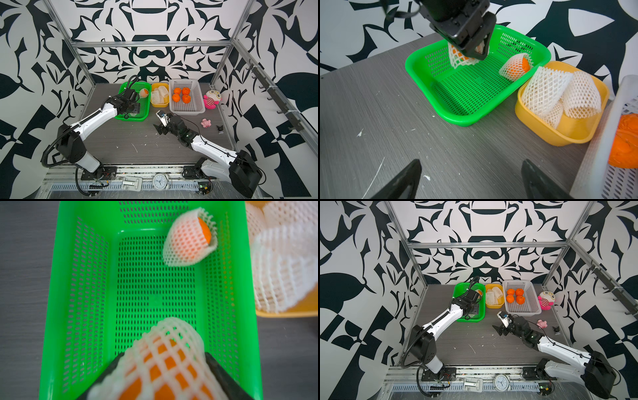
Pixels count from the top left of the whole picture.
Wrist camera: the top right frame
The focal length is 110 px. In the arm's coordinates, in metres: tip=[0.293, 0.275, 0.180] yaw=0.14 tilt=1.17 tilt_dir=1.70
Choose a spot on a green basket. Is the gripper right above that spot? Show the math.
Green basket: pixel (457, 118)
Spot straight below the gripper: (472, 185)
Offset right in the image ~ -0.028 m
Offset up in the image ~ 0.082 m
Image right, in the arm's axes = (cos(yaw), sin(yaw)) = (cos(0.14), sin(0.14)) = (0.990, 0.140)
Image up, in the arm's axes = (-sin(yaw), cos(yaw)) = (-0.140, 0.990)
Move = offset right * image right + offset up * image up = -0.028 * (0.990, 0.140) + 0.082 * (-0.140, 0.990) = (-0.039, 0.077) m
New position = tip + move = (0.293, 0.275) + (-0.039, 0.077) = (0.254, 0.352) m
Distance to move = sqrt((-0.039)**2 + 0.077**2) = 0.086 m
Lined up (within 0.02 m)? 0.086 >= 0.02, so no
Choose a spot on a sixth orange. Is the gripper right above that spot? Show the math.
Sixth orange: pixel (525, 66)
Spot straight below the gripper: (472, 185)
Offset right in the image ~ 0.154 m
Offset up in the image ~ 0.262 m
Image right, in the arm's axes = (cos(yaw), sin(yaw)) = (cos(0.14), sin(0.14)) = (0.990, 0.140)
Image up, in the arm's axes = (-sin(yaw), cos(yaw)) = (-0.140, 0.990)
Move = offset right * image right + offset up * image up = 0.154 * (0.990, 0.140) + 0.262 * (-0.140, 0.990) = (0.116, 0.281) m
New position = tip + move = (0.293, 0.275) + (0.116, 0.281) = (0.409, 0.556) m
Distance to move = sqrt(0.116**2 + 0.281**2) = 0.304 m
Lined up (within 0.02 m)? 0.304 >= 0.02, so no
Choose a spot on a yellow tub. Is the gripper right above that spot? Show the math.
Yellow tub: pixel (561, 139)
Spot straight below the gripper: (472, 185)
Offset right in the image ~ 0.179 m
Offset up in the image ~ 0.068 m
Image right, in the arm's axes = (cos(yaw), sin(yaw)) = (cos(0.14), sin(0.14)) = (0.990, 0.140)
Image up, in the arm's axes = (-sin(yaw), cos(yaw)) = (-0.140, 0.990)
Move = offset right * image right + offset up * image up = 0.179 * (0.990, 0.140) + 0.068 * (-0.140, 0.990) = (0.168, 0.092) m
New position = tip + move = (0.293, 0.275) + (0.168, 0.092) = (0.461, 0.367) m
Distance to move = sqrt(0.168**2 + 0.092**2) = 0.192 m
Lined up (within 0.02 m)? 0.192 >= 0.02, so no
